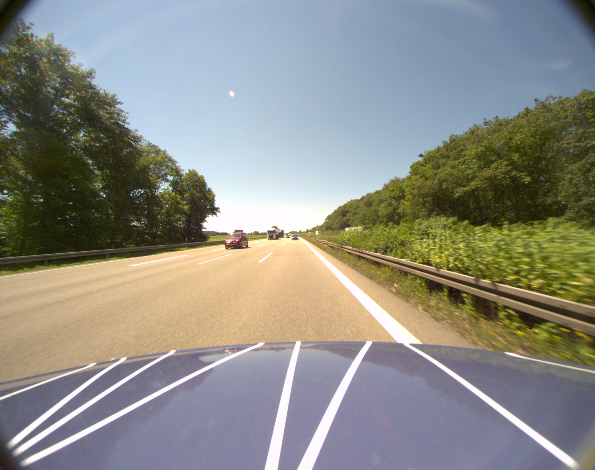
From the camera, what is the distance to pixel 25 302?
230 inches

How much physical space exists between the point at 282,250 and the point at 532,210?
38.5 meters

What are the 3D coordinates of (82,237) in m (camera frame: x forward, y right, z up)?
(19.35, -20.03, -0.04)

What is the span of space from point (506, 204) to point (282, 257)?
42.5 m

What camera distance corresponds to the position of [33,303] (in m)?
5.72

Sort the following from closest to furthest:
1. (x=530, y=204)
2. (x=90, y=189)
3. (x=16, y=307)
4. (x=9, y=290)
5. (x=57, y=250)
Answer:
1. (x=16, y=307)
2. (x=9, y=290)
3. (x=57, y=250)
4. (x=90, y=189)
5. (x=530, y=204)

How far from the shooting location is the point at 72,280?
29.0ft

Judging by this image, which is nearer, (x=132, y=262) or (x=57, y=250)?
(x=132, y=262)

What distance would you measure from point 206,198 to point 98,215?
21.8 meters

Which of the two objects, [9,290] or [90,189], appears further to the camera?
[90,189]

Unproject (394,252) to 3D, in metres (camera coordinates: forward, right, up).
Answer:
(8.26, 3.80, -0.60)

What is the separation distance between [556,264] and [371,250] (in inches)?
229

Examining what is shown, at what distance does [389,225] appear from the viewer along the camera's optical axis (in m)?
57.9

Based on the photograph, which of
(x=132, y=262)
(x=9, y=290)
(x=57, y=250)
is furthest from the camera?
(x=57, y=250)

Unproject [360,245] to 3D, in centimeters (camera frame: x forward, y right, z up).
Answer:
(1055, 311, -43)

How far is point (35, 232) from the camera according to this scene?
56.8ft

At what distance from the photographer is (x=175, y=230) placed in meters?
35.4

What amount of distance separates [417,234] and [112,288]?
158ft

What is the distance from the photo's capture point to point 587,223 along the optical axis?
23097 mm

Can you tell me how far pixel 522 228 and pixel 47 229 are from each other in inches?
1863

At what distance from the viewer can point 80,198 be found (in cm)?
2019

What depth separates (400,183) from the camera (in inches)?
2930

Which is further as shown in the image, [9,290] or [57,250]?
[57,250]
